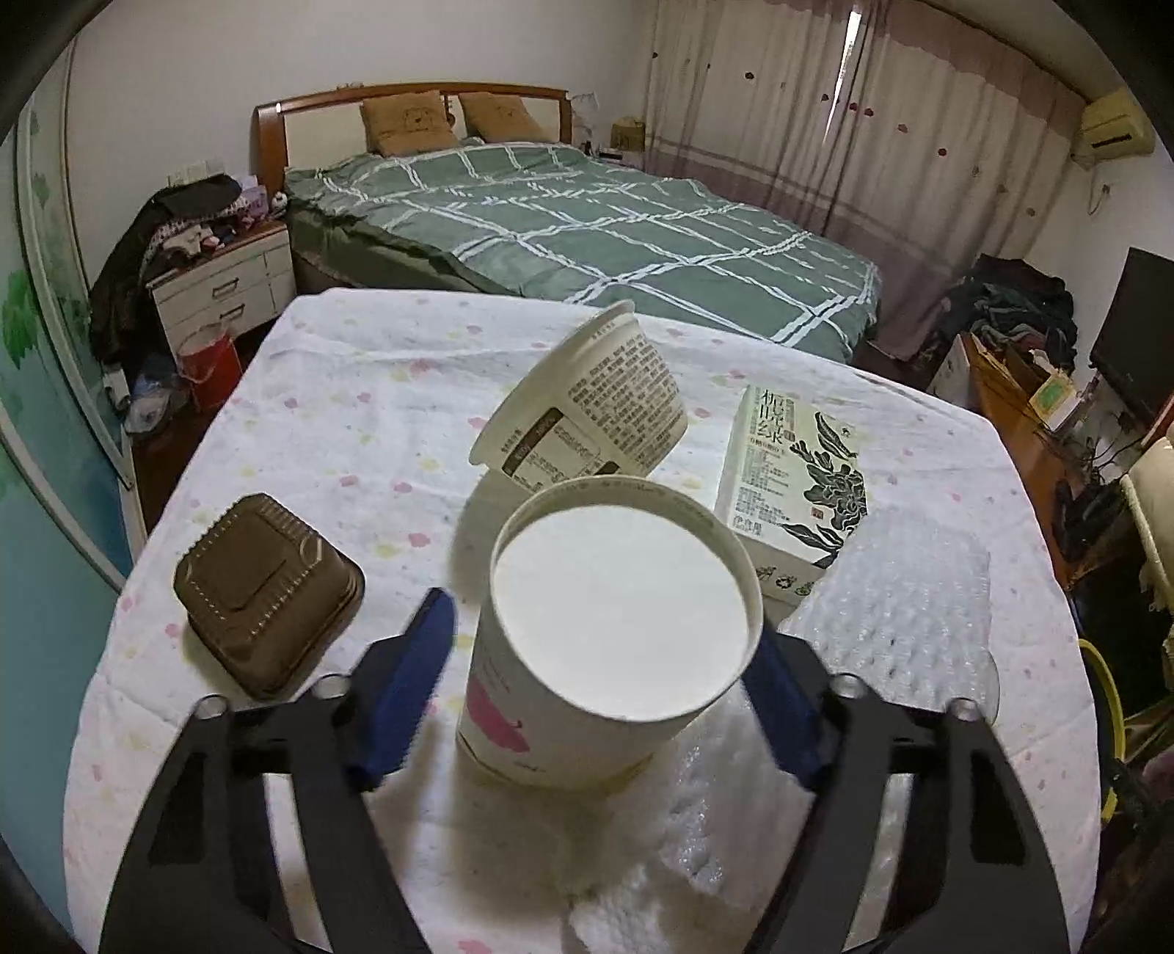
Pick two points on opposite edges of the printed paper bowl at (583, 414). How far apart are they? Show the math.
Real span ≈ 7.1 cm
Opposite edges: (518, 487), (660, 357)
Span in the image = √((660 − 518)² + (487 − 357)²) = 193 px
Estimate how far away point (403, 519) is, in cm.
18.1
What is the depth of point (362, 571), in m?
0.160
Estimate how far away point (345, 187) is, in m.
1.228
